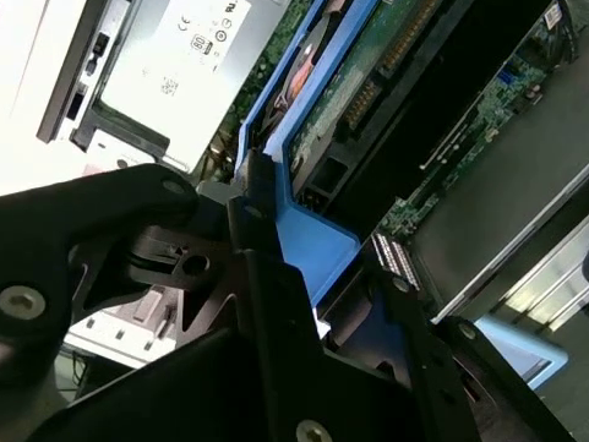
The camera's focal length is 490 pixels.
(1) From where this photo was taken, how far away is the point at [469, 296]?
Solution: ~39.4 centimetres
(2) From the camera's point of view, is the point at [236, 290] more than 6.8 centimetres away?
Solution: yes
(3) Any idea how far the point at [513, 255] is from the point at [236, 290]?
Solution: ~33.6 centimetres
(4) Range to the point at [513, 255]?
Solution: ~37.6 centimetres
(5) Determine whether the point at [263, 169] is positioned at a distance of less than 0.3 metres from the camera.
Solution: yes
